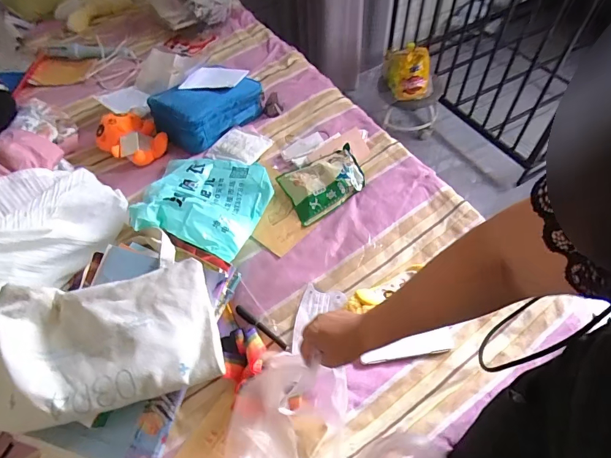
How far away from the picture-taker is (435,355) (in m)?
0.720

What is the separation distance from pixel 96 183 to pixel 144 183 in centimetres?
12.8

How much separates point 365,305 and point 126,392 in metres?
0.413

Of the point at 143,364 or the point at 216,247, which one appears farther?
the point at 216,247

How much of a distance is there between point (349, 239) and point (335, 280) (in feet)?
0.353

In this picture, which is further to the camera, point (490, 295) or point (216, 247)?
point (216, 247)

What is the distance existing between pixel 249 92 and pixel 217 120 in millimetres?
156

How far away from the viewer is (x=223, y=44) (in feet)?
4.705

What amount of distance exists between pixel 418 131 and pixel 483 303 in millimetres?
1547

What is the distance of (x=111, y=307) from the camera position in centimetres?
55.3

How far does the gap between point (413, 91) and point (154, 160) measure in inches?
43.84

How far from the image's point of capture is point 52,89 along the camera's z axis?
1.308 metres

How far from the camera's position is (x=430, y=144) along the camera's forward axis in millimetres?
1856

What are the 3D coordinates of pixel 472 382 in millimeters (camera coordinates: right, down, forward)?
(299, 275, 689)

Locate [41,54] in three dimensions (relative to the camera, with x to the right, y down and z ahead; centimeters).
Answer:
(-94.0, -62.5, 137.8)

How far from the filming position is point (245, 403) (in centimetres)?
63.9

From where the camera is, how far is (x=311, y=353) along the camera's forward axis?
20.99 inches

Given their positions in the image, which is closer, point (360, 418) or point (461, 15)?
point (360, 418)

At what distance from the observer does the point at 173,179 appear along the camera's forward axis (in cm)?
92.6

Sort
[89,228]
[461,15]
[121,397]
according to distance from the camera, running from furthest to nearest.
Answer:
[461,15] > [89,228] > [121,397]

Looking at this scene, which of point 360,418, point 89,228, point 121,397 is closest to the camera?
point 121,397

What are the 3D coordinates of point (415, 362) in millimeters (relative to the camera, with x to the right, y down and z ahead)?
(203, 248, 715)

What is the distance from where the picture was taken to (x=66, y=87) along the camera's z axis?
1.282 m
